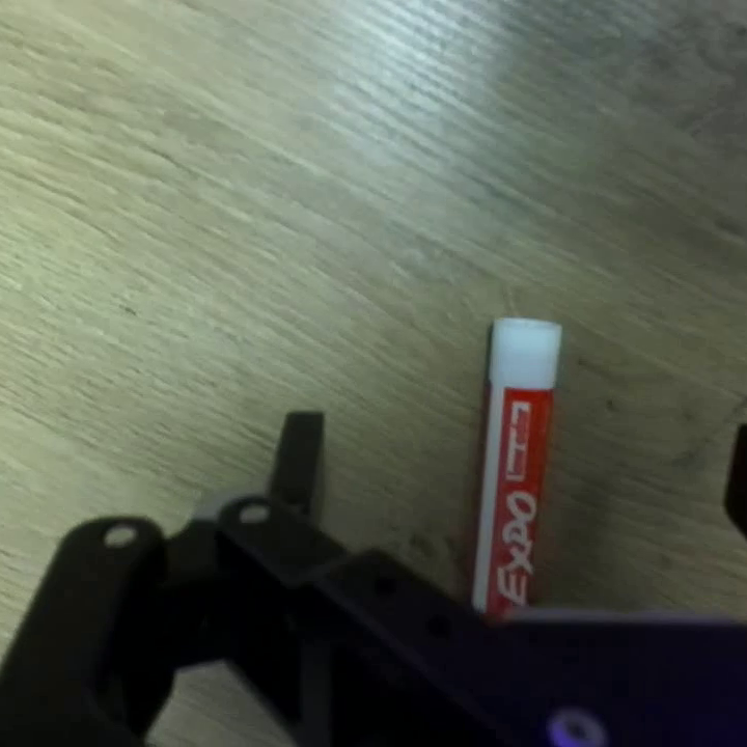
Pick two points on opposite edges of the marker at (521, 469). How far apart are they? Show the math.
Actual size: about 1.7 cm
Edge pixels: (482, 465), (545, 472)
Apparent size = sqrt((545 - 482)^2 + (472 - 465)^2) = 63 px
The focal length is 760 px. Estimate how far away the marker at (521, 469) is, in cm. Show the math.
Distance from the camera = focal length * actual size / apparent size = 760 * 1.7 / 63 = 20.5 cm
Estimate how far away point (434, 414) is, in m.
0.22
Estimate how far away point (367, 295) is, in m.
0.22
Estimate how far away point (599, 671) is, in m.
0.09
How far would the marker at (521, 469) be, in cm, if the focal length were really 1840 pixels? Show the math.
Distance from the camera = focal length * actual size / apparent size = 1840 * 1.7 / 63 = 49.7 cm
